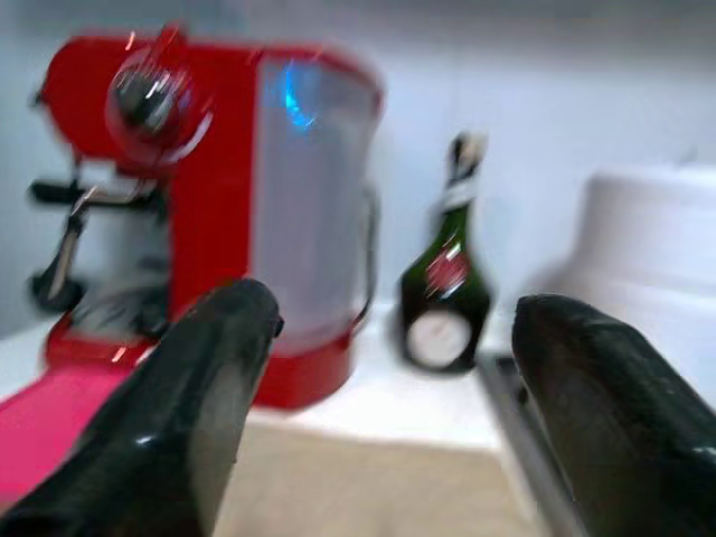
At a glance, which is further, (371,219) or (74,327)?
(371,219)

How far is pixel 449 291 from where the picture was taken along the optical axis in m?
0.442

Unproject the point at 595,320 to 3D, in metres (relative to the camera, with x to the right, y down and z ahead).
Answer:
(0.041, 0.009, 0.078)

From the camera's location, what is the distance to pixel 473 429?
371 mm

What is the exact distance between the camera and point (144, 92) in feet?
1.036

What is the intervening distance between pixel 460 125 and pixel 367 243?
0.171 m

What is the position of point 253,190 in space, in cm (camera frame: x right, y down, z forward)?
(-7.7, -5.5, 33.2)

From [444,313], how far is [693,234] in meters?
0.210

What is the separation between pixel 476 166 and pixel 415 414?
24.3 centimetres

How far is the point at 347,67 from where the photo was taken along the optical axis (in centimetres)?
33.1

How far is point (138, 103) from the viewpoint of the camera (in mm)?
317

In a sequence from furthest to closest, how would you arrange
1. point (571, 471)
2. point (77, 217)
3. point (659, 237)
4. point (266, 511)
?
point (77, 217) → point (659, 237) → point (266, 511) → point (571, 471)

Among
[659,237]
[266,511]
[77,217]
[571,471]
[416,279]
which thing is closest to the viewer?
[571,471]

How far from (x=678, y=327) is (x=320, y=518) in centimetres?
26.2

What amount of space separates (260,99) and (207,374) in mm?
291

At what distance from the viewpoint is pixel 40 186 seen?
1.444 feet

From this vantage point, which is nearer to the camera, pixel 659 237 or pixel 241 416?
pixel 241 416

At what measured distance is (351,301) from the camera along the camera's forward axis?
419mm

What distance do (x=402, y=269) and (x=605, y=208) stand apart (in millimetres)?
245

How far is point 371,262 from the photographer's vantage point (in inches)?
20.97

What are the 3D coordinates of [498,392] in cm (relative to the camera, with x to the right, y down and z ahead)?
(12.7, 11.6, 41.4)

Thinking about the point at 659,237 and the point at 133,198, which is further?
the point at 133,198

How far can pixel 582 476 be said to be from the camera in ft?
0.235
